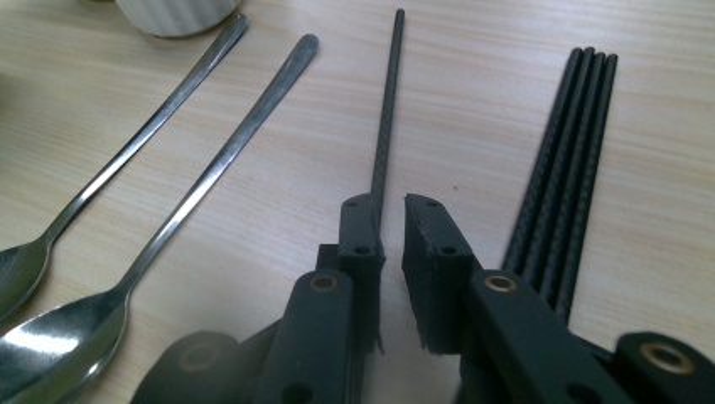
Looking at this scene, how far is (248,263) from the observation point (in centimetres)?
12.6

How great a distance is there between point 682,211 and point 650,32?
0.303 feet

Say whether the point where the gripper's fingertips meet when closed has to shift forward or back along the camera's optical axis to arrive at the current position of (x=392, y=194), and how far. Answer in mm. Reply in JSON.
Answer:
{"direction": "forward", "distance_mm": 23}

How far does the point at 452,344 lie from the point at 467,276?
0.049ft

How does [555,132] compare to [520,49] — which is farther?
[520,49]

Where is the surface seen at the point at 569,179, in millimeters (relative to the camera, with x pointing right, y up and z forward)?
(76, 8, 130)

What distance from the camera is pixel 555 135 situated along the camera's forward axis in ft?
0.455

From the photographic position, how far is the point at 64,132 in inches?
6.38

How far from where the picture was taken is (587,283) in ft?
0.375

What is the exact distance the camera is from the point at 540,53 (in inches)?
6.44

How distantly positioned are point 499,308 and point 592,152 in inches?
4.12

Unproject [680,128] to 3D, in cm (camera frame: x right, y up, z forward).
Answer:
(12.4, 2.8, 13.9)

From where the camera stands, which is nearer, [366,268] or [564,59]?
[366,268]

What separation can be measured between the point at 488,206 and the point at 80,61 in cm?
20.8

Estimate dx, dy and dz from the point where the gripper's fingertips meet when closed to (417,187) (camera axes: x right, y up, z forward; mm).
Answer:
(14, 12, 23)

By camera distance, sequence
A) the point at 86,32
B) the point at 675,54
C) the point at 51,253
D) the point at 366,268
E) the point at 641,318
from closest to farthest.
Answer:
the point at 366,268 < the point at 641,318 < the point at 51,253 < the point at 675,54 < the point at 86,32

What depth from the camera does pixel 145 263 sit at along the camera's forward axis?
0.421 feet

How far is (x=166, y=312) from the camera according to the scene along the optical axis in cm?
12.0

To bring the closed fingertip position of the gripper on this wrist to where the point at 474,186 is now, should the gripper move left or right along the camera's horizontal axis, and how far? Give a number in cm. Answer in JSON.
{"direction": "right", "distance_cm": 3.4}

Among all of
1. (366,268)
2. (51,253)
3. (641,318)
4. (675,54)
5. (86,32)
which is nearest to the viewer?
(366,268)

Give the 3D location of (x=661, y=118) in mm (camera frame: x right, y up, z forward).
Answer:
(119, 32, 142)

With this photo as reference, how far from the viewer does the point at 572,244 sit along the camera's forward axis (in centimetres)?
11.8

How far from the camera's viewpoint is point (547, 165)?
0.133 m

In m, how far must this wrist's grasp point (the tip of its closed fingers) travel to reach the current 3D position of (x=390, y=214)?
0.019

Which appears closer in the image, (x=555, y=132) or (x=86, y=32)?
(x=555, y=132)

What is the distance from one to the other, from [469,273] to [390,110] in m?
0.099

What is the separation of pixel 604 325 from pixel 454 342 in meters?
0.065
